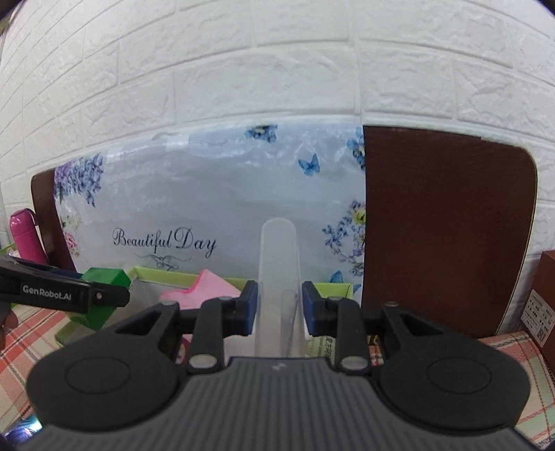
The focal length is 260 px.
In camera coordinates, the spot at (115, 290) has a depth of 6.6 inches.
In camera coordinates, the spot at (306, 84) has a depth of 8.9 inches.
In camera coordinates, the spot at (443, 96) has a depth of 7.7 inches.
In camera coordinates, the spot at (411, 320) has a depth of 3.0 inches.
